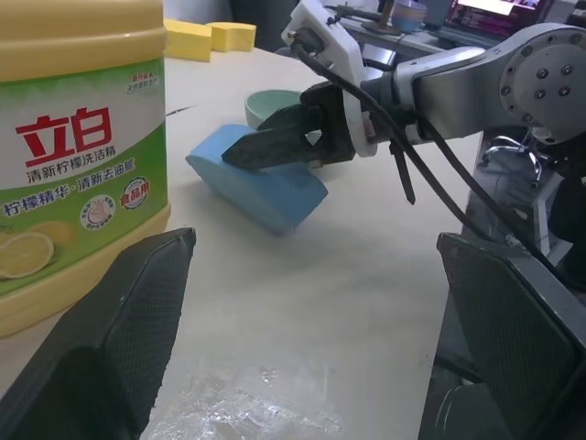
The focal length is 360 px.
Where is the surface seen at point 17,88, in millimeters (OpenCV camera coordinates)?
(-104, -50, 135)

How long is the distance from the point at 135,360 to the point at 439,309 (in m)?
0.268

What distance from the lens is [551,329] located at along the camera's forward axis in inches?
2.37

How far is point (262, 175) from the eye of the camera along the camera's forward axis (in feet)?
0.902

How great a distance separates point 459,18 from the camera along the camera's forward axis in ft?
4.416

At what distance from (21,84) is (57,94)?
0.042 feet

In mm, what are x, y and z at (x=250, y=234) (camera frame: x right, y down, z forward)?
(-35, 11, 306)

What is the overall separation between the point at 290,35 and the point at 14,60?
17.4 centimetres

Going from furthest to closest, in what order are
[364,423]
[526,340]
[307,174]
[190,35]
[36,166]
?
[190,35] > [307,174] > [364,423] > [36,166] > [526,340]

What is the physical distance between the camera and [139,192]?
0.684 feet

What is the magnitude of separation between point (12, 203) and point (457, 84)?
0.253 meters

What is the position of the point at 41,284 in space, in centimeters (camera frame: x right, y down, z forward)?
(-12.7, 3.3, 18.1)

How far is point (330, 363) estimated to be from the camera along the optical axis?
0.753 ft

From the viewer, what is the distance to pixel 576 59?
20.4cm

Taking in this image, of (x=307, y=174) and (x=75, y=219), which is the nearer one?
(x=75, y=219)

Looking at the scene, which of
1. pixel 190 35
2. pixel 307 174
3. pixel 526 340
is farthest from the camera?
pixel 190 35

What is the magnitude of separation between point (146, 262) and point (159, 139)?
154 mm

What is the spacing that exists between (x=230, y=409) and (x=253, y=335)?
1.99 inches

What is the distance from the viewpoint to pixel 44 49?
0.138 m

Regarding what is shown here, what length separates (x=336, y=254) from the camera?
12.29 inches

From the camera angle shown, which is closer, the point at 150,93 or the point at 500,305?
the point at 500,305

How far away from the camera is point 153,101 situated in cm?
19.1

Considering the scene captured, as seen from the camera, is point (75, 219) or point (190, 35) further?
point (190, 35)
